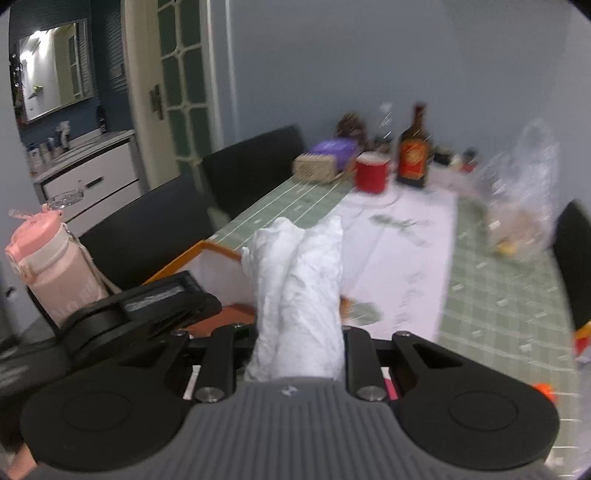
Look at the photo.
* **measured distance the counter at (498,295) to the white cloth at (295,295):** 50 centimetres
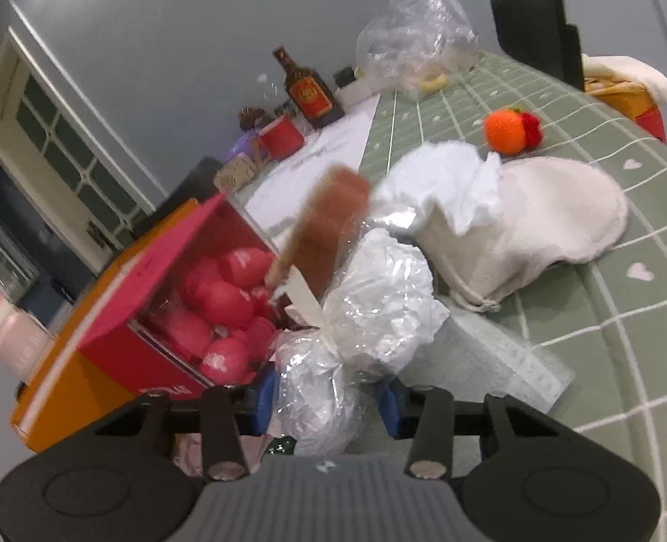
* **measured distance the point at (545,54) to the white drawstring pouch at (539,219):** 45 centimetres
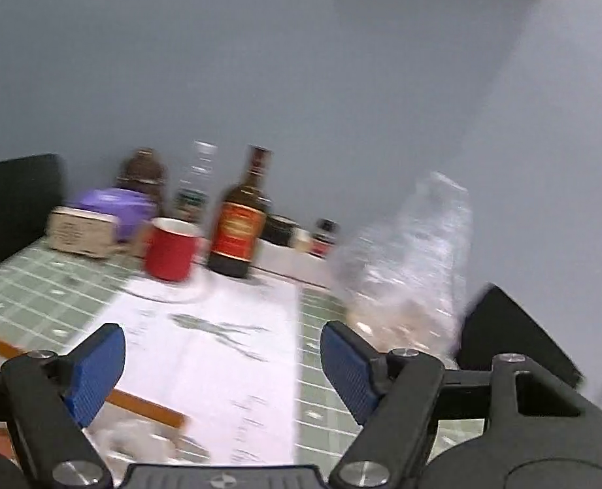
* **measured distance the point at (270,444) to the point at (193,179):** 61 centimetres
